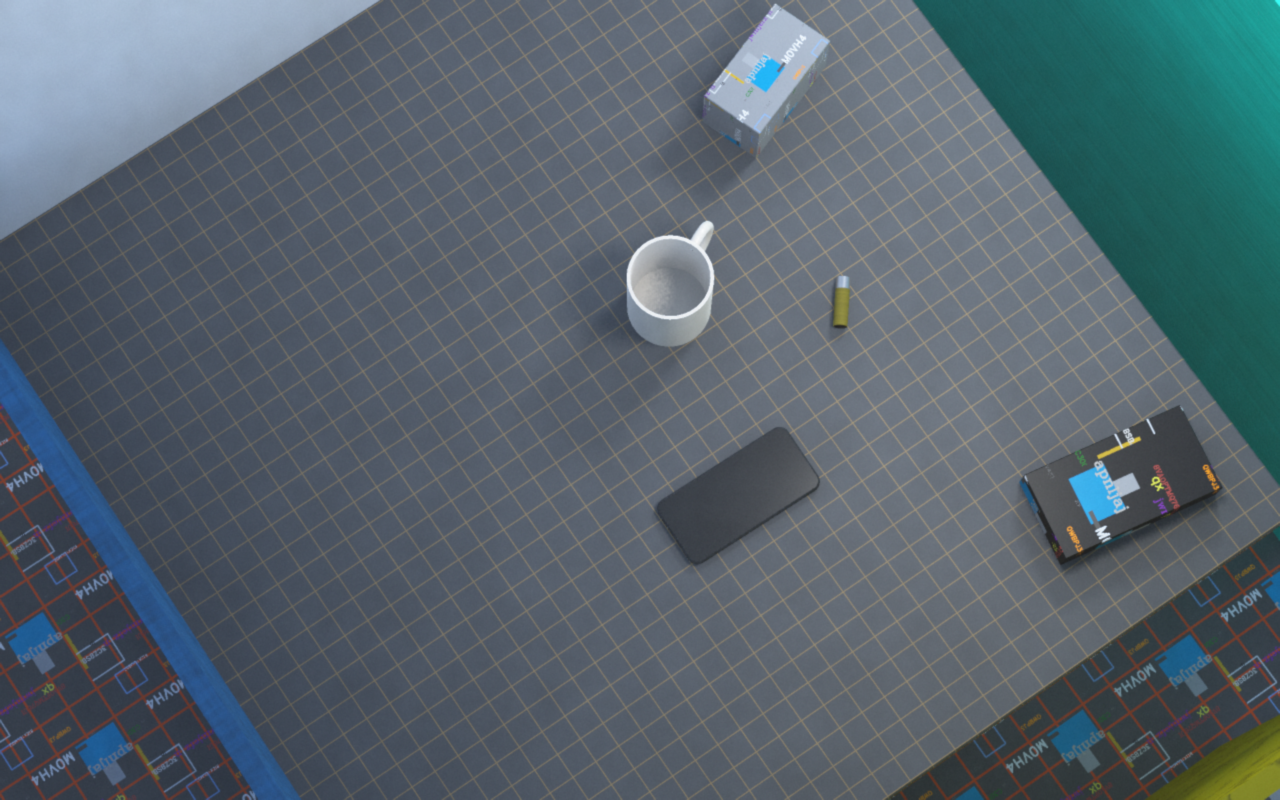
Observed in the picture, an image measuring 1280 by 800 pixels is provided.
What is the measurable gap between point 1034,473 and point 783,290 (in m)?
0.30

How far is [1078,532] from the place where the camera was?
8.474 feet

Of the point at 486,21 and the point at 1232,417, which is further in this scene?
the point at 1232,417

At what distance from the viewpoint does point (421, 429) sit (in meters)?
2.64

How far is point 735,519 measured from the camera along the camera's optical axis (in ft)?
8.57

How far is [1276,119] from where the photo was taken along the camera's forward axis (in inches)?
107.78

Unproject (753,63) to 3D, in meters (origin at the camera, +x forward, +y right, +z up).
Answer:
(2.651, 0.111, 0.328)

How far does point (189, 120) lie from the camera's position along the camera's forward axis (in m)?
2.71

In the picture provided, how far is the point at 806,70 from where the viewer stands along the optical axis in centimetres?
264.9

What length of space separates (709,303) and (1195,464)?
19.25 inches

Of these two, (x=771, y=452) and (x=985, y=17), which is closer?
(x=771, y=452)

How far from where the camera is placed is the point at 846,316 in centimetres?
265.6

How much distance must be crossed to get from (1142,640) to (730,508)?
104.3 cm

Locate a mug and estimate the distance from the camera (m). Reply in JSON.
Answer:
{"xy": [671, 288], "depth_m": 2.671}

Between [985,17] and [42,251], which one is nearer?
[42,251]

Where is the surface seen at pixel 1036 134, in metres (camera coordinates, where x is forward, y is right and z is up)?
(3.411, 0.497, 0.333)

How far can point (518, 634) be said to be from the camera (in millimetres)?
2594

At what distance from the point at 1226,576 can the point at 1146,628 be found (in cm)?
12.5

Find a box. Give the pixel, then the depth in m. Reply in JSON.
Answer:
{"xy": [765, 80], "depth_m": 2.647}
